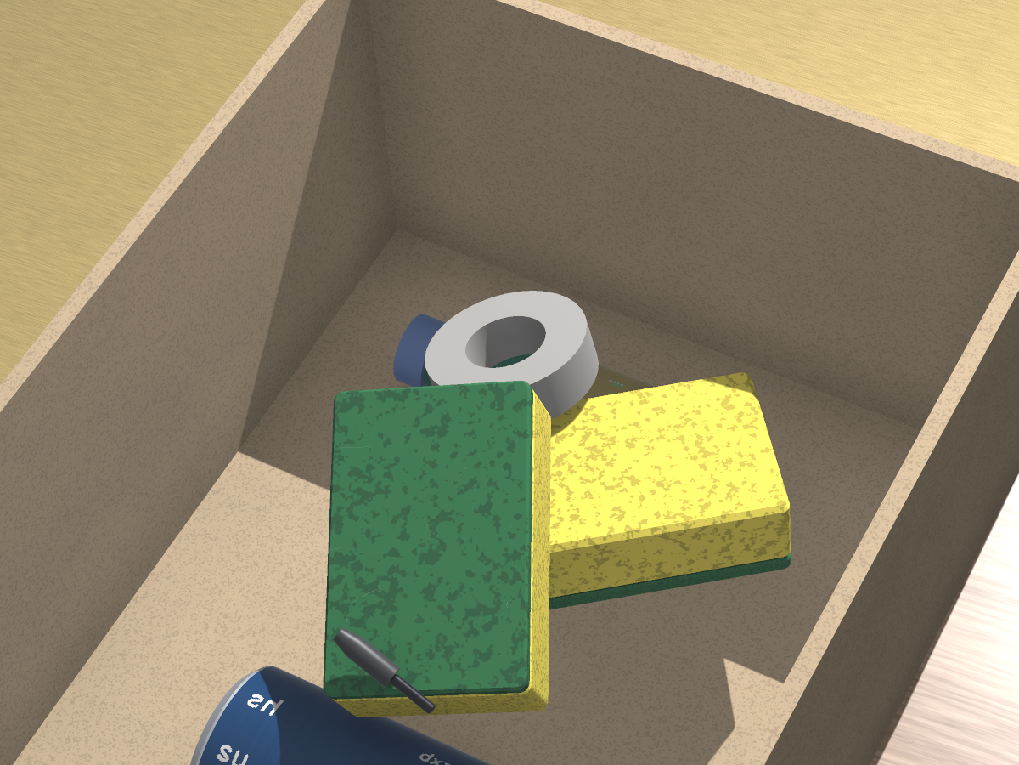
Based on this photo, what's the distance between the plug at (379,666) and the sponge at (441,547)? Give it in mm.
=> 49 mm
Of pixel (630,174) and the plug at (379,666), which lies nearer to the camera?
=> The plug at (379,666)
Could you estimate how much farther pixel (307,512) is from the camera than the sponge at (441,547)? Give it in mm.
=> 155 mm
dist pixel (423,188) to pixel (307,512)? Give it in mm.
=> 155 mm
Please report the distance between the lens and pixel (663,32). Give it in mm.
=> 2271 mm
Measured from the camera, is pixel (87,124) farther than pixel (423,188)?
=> Yes
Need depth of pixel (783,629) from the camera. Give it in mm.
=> 1047 mm
